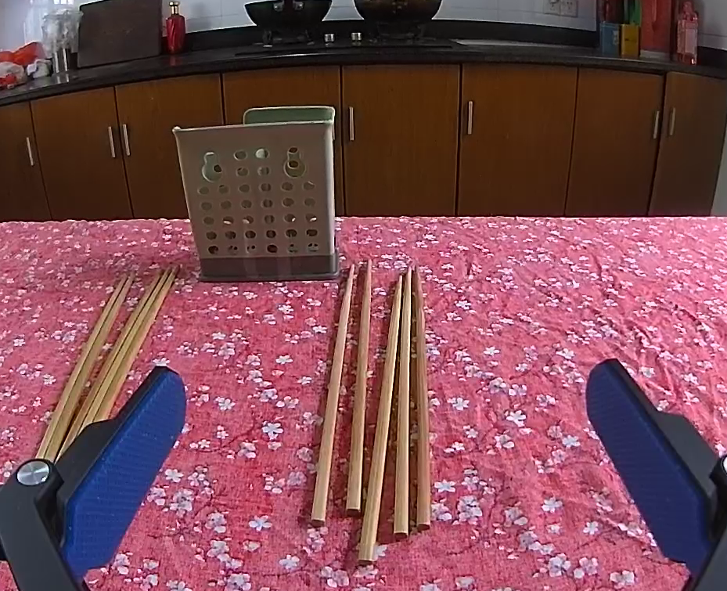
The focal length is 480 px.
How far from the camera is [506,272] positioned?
446 millimetres

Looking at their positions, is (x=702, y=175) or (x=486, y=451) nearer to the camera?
(x=486, y=451)

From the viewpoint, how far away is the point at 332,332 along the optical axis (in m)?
0.372

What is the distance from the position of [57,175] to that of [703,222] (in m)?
1.901

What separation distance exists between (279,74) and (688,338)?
4.518 feet

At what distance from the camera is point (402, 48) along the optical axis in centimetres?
139.6

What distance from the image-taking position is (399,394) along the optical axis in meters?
0.303

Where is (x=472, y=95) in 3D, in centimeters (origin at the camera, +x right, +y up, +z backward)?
(35.1, 63.9, -143.8)

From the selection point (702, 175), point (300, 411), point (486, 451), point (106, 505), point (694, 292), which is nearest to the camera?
point (106, 505)

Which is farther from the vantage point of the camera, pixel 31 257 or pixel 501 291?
pixel 31 257

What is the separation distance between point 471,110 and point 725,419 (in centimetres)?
139.9

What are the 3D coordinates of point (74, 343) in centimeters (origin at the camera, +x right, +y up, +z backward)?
(-23.9, -4.7, -35.0)

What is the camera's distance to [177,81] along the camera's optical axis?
4.473 feet

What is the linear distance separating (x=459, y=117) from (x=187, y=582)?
1.521 meters

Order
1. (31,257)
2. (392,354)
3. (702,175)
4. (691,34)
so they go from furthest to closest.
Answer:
(702,175), (691,34), (31,257), (392,354)

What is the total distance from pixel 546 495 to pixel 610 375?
16.9cm

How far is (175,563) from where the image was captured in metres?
0.201

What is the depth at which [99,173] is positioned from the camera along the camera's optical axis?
4.935 ft

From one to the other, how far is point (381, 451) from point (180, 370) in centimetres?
15.8

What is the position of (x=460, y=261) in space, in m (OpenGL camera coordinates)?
(0.095, 0.032, -0.467)

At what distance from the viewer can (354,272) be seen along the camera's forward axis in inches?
17.60

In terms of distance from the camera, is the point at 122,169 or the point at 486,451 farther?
the point at 122,169

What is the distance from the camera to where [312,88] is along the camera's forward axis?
1.409m
